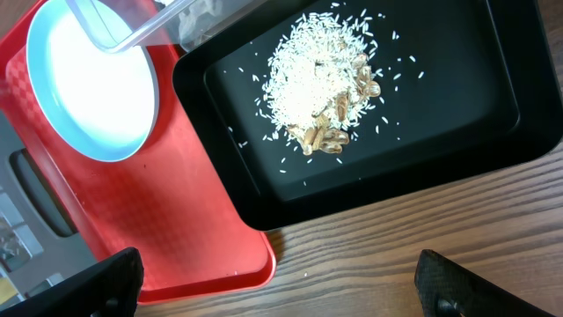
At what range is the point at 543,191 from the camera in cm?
24.0

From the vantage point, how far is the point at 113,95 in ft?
1.114

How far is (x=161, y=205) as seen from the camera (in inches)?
14.92

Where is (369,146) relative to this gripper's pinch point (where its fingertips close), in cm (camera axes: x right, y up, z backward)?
(8.6, 4.5, -17.5)

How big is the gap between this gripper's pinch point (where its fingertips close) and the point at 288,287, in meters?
0.296

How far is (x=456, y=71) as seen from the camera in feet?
0.753

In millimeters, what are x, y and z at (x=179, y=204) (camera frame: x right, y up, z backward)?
(-128, -61, -368)

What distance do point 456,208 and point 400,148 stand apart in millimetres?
79

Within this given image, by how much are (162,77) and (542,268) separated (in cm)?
42.2

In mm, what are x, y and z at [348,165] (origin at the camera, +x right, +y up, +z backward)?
(69, -7, -283)

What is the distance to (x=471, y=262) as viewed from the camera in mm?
278

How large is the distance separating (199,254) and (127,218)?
4.71 inches

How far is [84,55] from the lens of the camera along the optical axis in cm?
33.1

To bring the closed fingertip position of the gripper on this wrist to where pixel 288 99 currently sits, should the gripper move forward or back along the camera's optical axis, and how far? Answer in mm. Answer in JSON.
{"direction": "forward", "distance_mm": 181}

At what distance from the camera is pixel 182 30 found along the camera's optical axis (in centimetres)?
26.9

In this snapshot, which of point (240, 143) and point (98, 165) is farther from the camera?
point (98, 165)

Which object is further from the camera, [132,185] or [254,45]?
[132,185]

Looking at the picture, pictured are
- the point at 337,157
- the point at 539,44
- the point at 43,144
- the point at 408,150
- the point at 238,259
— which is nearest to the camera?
the point at 539,44

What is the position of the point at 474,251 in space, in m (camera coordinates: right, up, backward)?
(0.190, -0.091, -0.274)

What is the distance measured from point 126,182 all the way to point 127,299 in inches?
13.43

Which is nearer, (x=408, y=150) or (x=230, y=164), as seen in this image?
(x=408, y=150)

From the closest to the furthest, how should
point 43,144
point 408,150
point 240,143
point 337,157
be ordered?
1. point 408,150
2. point 337,157
3. point 240,143
4. point 43,144

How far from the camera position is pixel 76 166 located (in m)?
0.407

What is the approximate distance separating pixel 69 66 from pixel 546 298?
568 millimetres

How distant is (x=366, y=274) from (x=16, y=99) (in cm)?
52.3

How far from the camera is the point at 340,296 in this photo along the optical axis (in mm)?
340

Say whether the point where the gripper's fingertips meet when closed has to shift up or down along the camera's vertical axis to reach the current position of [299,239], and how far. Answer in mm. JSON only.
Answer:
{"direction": "down", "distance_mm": 61}
